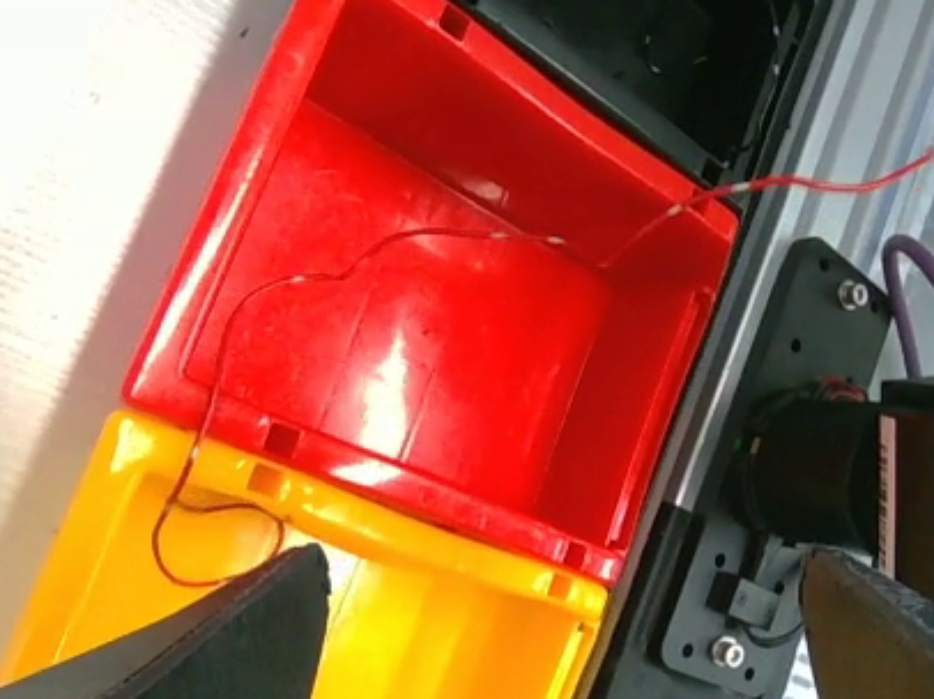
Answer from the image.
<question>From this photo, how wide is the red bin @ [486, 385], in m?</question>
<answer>around 0.116 m</answer>
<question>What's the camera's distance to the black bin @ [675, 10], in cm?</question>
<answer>around 34.7 cm</answer>
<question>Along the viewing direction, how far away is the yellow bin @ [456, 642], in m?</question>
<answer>around 0.319 m</answer>
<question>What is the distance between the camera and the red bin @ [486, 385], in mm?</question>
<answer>around 321 mm</answer>
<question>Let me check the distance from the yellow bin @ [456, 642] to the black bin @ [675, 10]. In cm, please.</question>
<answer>around 25.3 cm</answer>
